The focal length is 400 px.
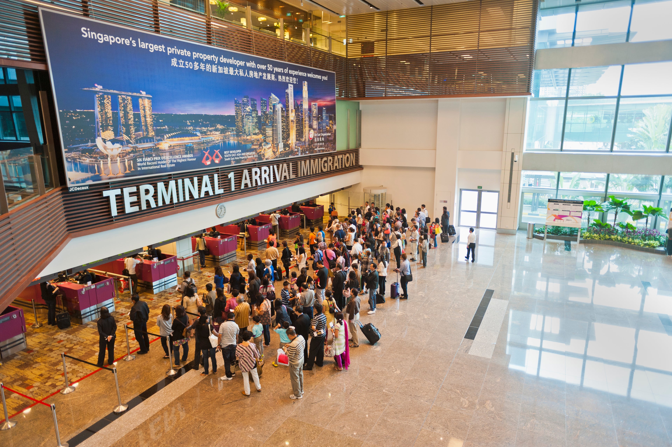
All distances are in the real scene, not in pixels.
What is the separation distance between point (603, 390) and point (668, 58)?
15.0 m

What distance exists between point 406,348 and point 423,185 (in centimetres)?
1327

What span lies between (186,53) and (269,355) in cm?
802

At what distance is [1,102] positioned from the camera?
27.2 ft

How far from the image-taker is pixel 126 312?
11.1 m

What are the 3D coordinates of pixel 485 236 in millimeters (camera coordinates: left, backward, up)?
(-7007, -18922, -631)

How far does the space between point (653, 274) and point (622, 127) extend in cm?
722

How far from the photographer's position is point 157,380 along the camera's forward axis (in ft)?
25.7

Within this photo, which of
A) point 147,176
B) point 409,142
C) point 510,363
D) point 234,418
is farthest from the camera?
point 409,142

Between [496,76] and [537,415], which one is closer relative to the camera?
[537,415]

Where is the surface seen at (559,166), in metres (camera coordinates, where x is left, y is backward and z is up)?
(-10.09, -18.28, 2.56)

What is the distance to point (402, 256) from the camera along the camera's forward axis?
36.5ft

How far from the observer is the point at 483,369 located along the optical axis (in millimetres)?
8078

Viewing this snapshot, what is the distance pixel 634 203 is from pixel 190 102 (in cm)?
1902

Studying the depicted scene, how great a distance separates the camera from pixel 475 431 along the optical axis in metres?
6.38

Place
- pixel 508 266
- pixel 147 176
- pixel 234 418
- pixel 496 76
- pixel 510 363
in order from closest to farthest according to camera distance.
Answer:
pixel 234 418 < pixel 510 363 < pixel 147 176 < pixel 508 266 < pixel 496 76

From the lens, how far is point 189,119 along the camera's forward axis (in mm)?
10961

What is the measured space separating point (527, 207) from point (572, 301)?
943cm

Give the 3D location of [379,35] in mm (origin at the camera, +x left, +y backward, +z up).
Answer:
(-2089, -19578, 9127)

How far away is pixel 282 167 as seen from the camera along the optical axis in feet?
49.0

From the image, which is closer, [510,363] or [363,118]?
[510,363]

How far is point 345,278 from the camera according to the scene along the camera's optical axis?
34.1 ft

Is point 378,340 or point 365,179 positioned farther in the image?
point 365,179
